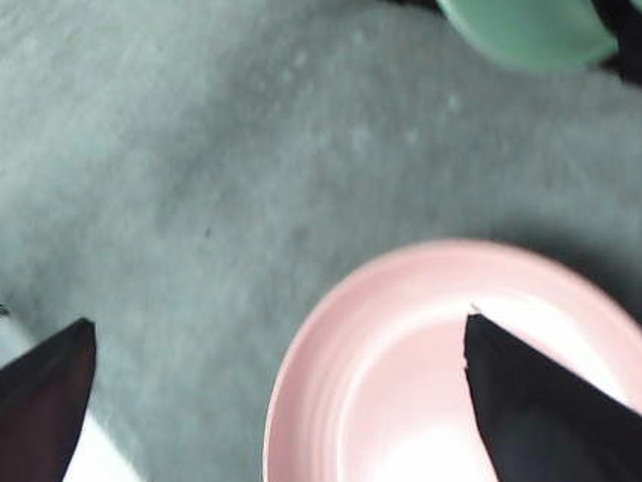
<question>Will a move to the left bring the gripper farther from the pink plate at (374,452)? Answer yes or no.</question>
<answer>Yes.</answer>
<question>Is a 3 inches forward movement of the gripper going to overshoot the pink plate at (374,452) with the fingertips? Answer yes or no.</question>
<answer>No.</answer>
